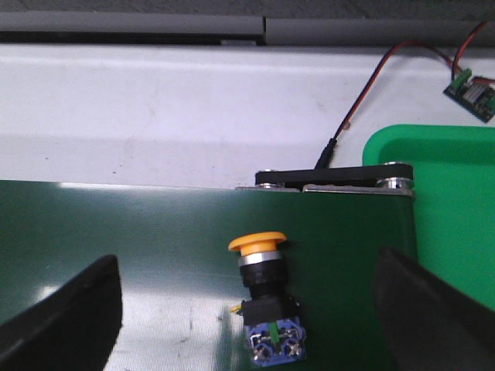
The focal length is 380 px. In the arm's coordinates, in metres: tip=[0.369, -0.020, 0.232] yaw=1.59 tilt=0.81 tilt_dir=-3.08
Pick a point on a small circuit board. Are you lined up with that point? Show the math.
Small circuit board: pixel (475, 96)
Where the gripper would land, going straight down: (263, 319)
Offset right in the image ~ 0.203 m
Offset up in the image ~ 0.198 m
Image right, in the arm's axes = (cos(yaw), sin(yaw)) = (cos(1.59), sin(1.59)) = (-0.019, 1.000)
Image up, in the arm's axes = (-sin(yaw), cos(yaw)) = (-1.000, -0.019)
Move = offset right * image right + offset up * image up = 0.203 * (-0.019, 1.000) + 0.198 * (-1.000, -0.019) = (-0.202, 0.199) m
New position = tip + move = (0.369, -0.020) + (-0.202, 0.199) = (0.167, 0.179) m
Length of the move = sqrt((-0.202)**2 + 0.199**2) = 0.284 m
Lined up (within 0.02 m)? 0.284 >= 0.02, so no
